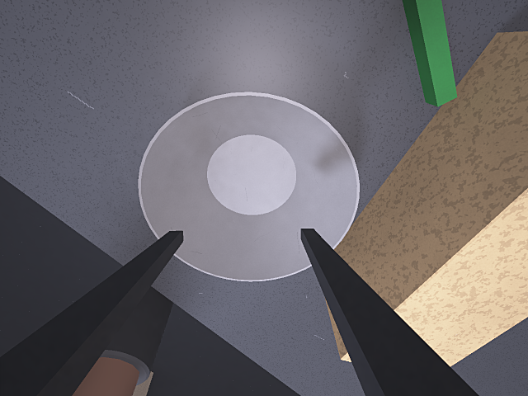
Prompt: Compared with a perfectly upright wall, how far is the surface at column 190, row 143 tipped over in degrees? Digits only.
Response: 40

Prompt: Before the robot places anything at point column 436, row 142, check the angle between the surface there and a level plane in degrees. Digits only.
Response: 90

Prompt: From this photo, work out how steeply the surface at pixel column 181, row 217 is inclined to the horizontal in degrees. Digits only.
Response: 51

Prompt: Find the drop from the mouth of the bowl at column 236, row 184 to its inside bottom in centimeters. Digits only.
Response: 4.0

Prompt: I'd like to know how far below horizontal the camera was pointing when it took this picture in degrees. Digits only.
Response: 59

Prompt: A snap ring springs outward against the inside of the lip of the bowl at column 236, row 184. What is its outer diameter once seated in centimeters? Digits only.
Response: 13.0

